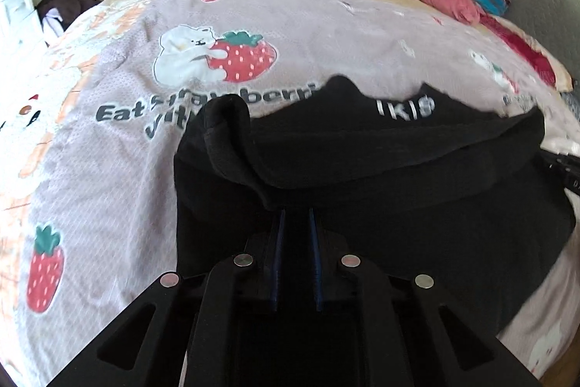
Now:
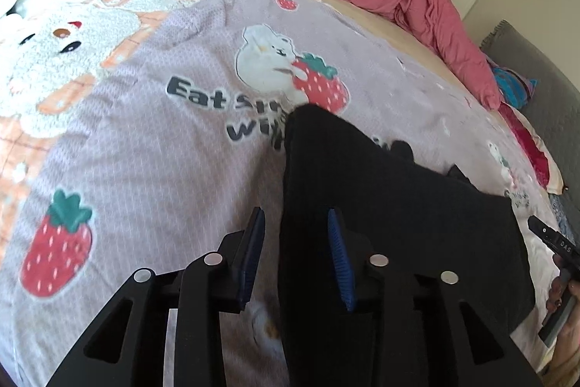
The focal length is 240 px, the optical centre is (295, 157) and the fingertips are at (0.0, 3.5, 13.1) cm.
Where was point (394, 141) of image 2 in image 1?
[331, 77]
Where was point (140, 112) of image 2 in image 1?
[79, 145]
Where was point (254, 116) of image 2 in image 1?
[163, 110]
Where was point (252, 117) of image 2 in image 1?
[161, 112]
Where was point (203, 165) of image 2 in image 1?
[127, 168]
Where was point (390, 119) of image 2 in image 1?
[331, 59]
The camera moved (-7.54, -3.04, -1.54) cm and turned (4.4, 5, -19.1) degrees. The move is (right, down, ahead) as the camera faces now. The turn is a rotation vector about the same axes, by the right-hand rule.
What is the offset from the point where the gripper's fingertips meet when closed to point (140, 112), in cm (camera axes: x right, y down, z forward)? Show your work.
In image 1: (79, 145)
Lens distortion: too large to triangulate
Depth by eye ≈ 15.2 cm
Right of the camera ≈ -11.8 cm
Down from the camera ≈ -3.4 cm
From the fingertips = (right, down, depth) − fingertips = (-11.8, -3.4, 15.2) − (0.0, 3.5, 13.1) = (-11.8, -6.9, 2.1) cm
Would closing now pinch that exact spot? no
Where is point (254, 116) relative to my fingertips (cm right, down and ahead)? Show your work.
In image 1: (163, 110)
Lens distortion: too large to triangulate
Depth by eye ≈ 18.8 cm
Right of the camera = (x − centre x) × depth ÷ focal length = (254 − 295) × 18.8 ÷ 240 = -3.2 cm
Down from the camera = (y − centre y) × depth ÷ focal length = (116 − 157) × 18.8 ÷ 240 = -3.2 cm
From the fingertips = (right, down, depth) − fingertips = (-3.2, -3.2, 18.8) − (0.0, 3.5, 13.1) = (-3.2, -6.7, 5.7) cm
Would closing now pinch that exact spot? no
